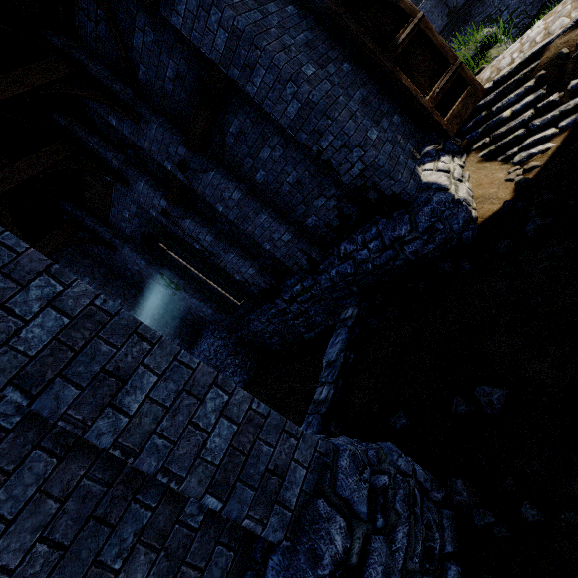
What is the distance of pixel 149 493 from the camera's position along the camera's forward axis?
7.97 ft

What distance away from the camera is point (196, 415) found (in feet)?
8.23

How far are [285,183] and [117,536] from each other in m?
6.20

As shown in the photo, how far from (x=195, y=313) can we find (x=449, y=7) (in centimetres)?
3096

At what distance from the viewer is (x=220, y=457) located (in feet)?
8.15

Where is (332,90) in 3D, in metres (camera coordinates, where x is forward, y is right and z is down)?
(5.34, 0.74, -3.38)

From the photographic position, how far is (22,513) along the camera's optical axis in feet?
6.80

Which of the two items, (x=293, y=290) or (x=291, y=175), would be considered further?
(x=293, y=290)

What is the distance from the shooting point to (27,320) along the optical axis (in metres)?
2.19

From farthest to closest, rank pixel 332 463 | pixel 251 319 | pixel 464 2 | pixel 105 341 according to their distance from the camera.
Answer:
pixel 464 2, pixel 251 319, pixel 332 463, pixel 105 341

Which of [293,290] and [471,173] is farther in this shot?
[293,290]

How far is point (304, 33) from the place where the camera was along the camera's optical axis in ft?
20.2

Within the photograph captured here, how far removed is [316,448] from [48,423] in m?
2.09

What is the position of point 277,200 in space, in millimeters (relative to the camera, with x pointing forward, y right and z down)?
(7310, -254, -2041)

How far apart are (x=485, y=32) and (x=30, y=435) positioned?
14515 millimetres

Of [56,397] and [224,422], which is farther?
[224,422]

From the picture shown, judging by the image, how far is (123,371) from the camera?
7.75ft

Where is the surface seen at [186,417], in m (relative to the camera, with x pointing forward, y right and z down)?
(2.47, -0.78, 0.97)

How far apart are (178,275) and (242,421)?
1008 centimetres

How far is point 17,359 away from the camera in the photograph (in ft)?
6.88

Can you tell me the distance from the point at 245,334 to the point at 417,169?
856 centimetres

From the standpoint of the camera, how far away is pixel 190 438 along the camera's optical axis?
243 cm

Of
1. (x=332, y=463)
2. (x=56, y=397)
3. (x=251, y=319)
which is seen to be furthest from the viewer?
(x=251, y=319)
